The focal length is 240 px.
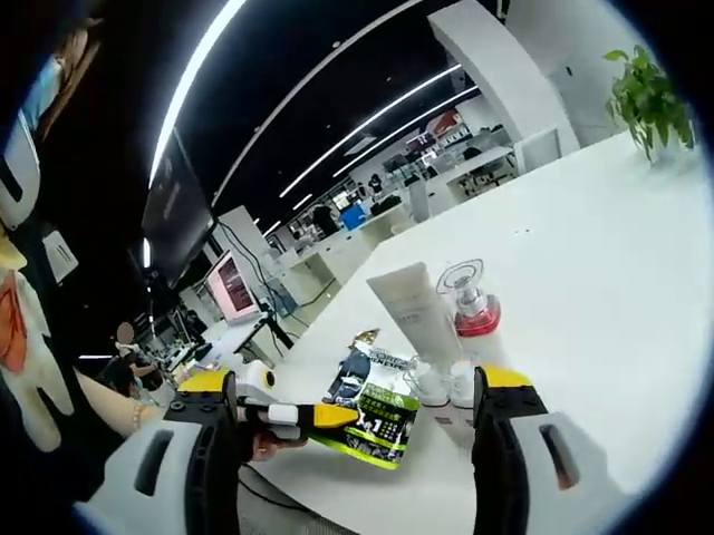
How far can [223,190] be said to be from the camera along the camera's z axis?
379.5 cm

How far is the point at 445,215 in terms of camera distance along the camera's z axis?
103.0 cm

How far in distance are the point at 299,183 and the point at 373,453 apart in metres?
5.967

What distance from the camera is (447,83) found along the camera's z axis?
3.938 m

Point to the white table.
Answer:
(625, 256)

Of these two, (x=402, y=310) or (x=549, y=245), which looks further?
(x=549, y=245)

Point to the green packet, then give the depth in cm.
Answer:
(377, 415), 22.9 cm

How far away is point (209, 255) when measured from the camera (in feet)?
14.598

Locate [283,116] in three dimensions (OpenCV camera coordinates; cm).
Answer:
(-105.2, -228.4, 289.1)

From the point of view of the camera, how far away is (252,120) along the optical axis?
2535 millimetres

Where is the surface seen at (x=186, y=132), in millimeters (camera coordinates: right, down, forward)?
(-1979, -1620, 1911)

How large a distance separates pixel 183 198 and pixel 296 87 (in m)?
2.651

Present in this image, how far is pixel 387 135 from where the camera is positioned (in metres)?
5.074

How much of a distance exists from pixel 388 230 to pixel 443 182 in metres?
1.054

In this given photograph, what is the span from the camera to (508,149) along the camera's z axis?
75.28 inches

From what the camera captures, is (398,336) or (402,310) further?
(398,336)

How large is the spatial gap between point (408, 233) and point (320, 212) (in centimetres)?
404.2

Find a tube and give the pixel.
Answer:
(404, 308)

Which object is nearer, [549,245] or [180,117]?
[549,245]

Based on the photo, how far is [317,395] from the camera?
0.418 metres
